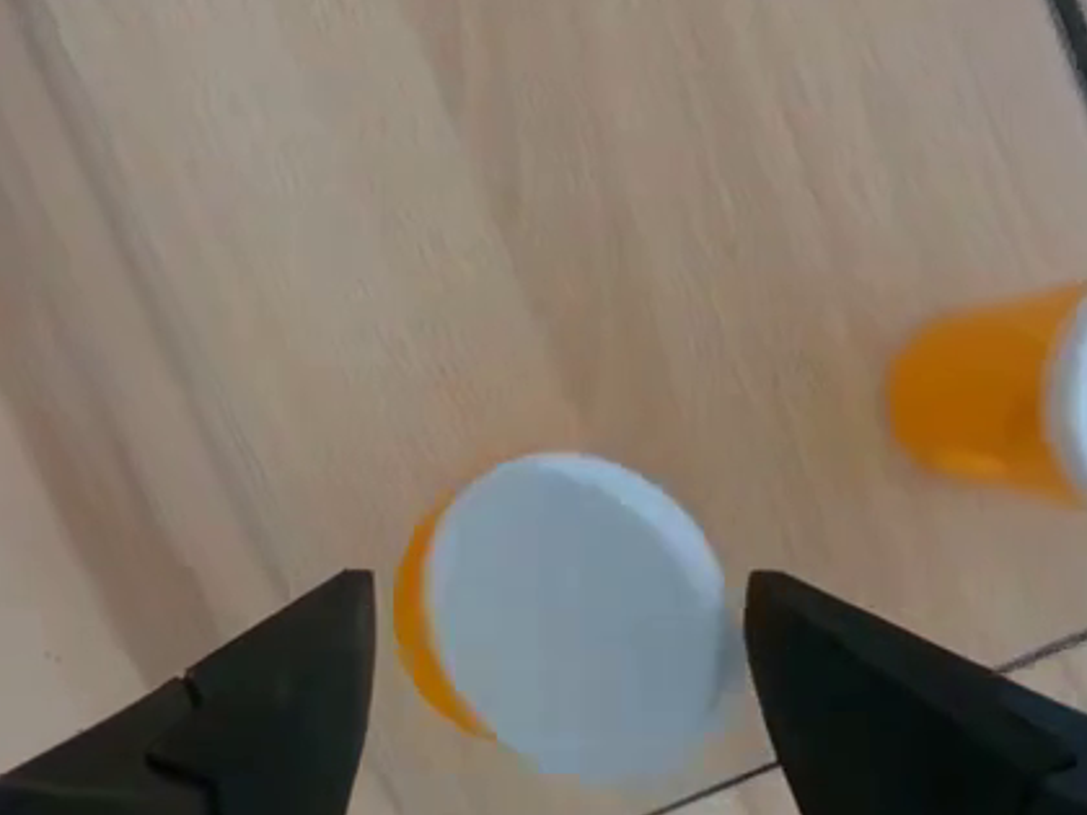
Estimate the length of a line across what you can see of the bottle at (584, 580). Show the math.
Real size ≈ 3.2 cm
Endpoints: (503, 744), (637, 475)
Size in pixels = √((637 − 503)² + (744 − 475)²) = 301 px
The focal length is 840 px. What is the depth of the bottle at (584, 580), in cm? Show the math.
Depth = focal length × real size / size in pixels = 840 × 3.2 / 301 = 8.9 cm
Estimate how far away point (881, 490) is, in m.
0.187
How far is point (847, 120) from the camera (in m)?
0.181
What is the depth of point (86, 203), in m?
0.230
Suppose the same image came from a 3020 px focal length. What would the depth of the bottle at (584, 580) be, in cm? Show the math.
Depth = focal length × real size / size in pixels = 3020 × 3.2 / 301 = 32.1 cm
